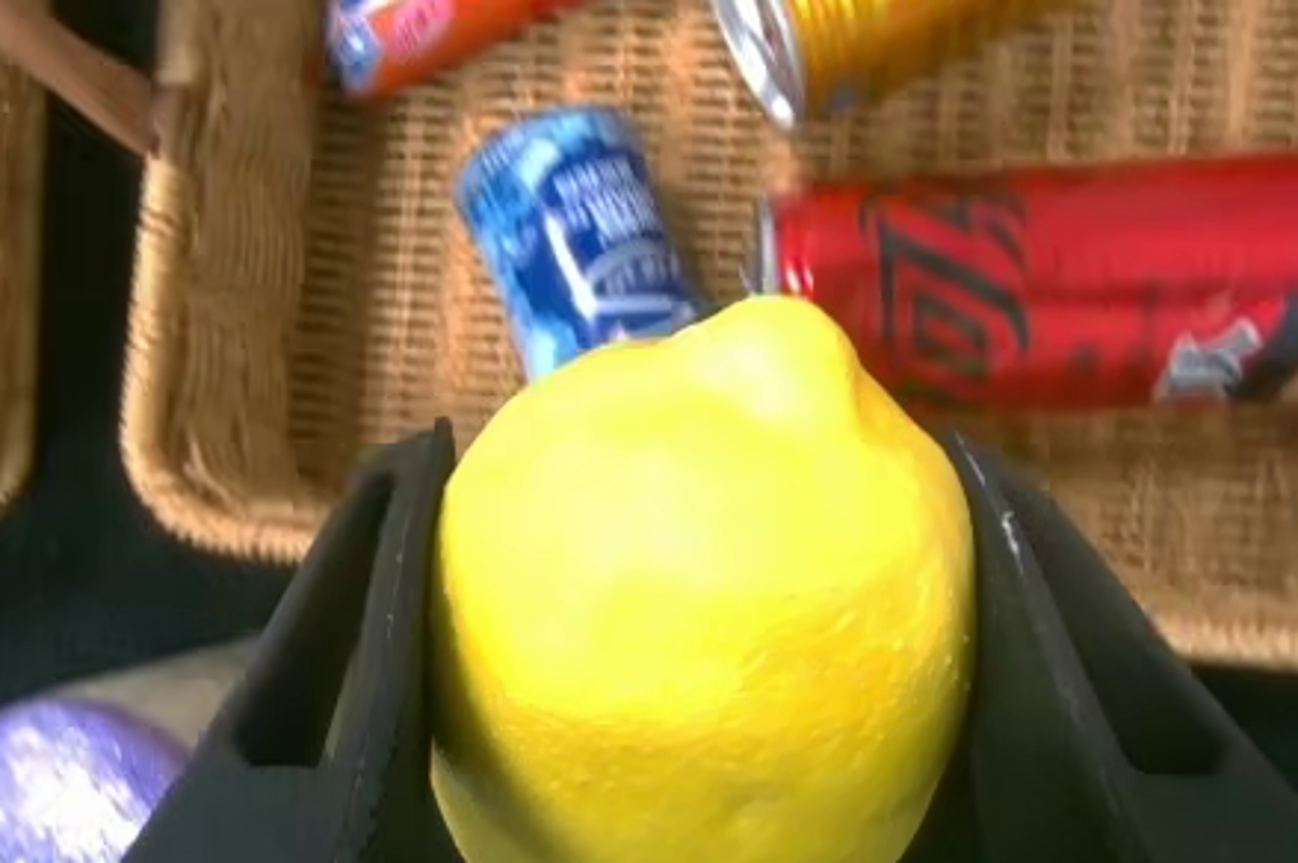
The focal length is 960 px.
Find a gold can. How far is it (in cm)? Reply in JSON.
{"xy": [838, 33], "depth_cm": 20.4}
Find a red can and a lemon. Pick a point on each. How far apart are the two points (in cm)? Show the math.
Red can: at (1278, 279), depth ~ 19.5 cm
Lemon: at (705, 574), depth ~ 9.1 cm
Gap across the image ~ 13.8 cm
Depth gap = 19.5 - 9.1 = 10.4 cm
Straight-line distance = sqrt(gap across the image**2 + depth gap**2) = sqrt(13.8**2 + 10.4**2) = 17.3 cm
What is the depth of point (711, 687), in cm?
9.2
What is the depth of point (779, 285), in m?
0.208
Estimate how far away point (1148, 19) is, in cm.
23.9
